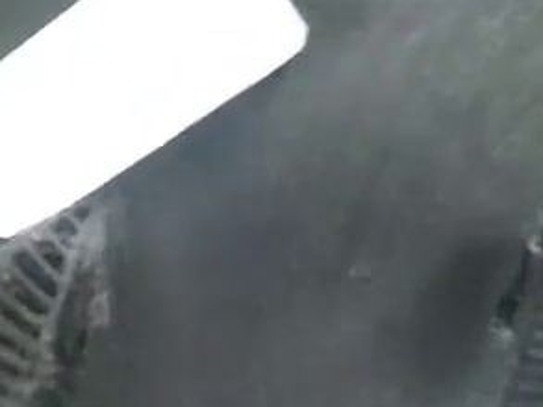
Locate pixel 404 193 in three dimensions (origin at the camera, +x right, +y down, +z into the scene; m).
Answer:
(0.023, -0.002, 0.150)

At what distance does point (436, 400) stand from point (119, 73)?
9.0 cm

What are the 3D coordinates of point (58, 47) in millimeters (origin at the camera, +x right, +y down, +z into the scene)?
(-32, -23, 123)

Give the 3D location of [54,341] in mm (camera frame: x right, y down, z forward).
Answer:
(-25, 16, 98)

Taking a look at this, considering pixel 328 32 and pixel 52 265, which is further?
pixel 328 32

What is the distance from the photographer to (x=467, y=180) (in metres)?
0.150

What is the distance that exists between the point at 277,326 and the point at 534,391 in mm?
67

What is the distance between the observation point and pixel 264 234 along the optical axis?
0.151m

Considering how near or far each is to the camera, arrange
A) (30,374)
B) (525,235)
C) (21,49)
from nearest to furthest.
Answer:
(30,374), (21,49), (525,235)

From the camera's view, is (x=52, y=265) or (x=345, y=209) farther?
(x=345, y=209)

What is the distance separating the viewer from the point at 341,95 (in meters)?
0.141

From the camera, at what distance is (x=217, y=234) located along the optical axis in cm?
15.0

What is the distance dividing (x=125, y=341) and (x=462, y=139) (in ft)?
0.232

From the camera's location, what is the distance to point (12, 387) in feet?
0.297

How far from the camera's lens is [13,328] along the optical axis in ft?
0.318

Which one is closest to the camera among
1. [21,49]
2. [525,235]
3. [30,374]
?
[30,374]

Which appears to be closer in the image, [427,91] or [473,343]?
[427,91]

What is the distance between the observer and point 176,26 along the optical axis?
0.388ft

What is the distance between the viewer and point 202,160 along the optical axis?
5.67 inches

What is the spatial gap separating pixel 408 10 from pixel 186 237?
0.055 metres

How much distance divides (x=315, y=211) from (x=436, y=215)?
21 mm

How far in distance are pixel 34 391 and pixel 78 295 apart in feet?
0.065

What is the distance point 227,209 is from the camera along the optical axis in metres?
0.148
